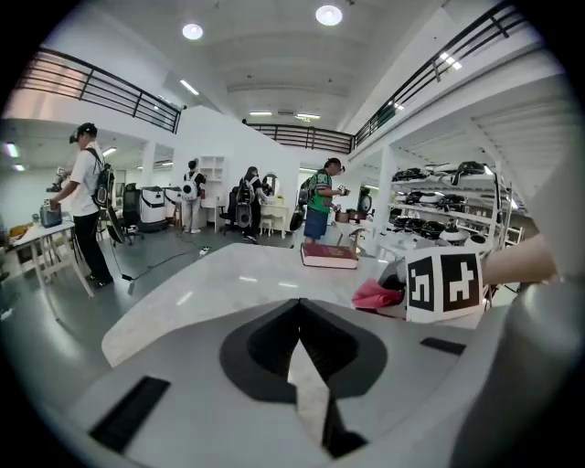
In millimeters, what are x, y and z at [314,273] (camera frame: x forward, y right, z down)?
(468, 65, 143)

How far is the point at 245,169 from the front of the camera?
3294 millimetres

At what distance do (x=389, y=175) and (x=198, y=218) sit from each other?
4.639 metres

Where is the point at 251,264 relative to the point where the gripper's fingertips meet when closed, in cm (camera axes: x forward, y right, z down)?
(36.2, -16.6, 6.0)

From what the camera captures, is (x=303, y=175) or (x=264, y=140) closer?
(x=264, y=140)

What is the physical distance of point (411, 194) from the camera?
1.846m

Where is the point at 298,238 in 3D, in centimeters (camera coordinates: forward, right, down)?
(359.9, 5.8, 13.7)

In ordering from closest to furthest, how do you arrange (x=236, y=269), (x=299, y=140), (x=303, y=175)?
(x=236, y=269) → (x=299, y=140) → (x=303, y=175)

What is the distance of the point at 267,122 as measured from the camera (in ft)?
20.102

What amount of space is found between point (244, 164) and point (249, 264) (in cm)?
356.7

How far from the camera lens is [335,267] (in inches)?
20.78

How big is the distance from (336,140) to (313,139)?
0.951 m

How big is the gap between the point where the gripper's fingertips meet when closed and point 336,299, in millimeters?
278

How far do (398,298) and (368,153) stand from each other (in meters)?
4.100

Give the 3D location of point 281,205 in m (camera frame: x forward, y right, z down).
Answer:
(3.371, -0.354, -0.691)

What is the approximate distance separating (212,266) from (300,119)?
27.567ft

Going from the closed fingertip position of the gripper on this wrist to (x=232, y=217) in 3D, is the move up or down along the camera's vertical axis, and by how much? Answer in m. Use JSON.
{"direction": "up", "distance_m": 0.435}

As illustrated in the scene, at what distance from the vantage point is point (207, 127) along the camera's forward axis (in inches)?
110.47

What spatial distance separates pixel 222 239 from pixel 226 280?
9.146 feet

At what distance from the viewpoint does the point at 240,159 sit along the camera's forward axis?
3.202 m

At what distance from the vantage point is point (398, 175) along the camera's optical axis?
211.2 cm

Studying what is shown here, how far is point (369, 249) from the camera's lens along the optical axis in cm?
290.2

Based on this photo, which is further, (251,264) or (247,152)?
(247,152)

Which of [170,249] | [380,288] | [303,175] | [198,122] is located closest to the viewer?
[380,288]

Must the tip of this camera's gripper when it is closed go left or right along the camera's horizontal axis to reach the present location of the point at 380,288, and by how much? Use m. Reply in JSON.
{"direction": "right", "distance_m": 0.146}

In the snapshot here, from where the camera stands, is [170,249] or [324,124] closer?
[170,249]

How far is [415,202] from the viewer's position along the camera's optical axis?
173.4 cm
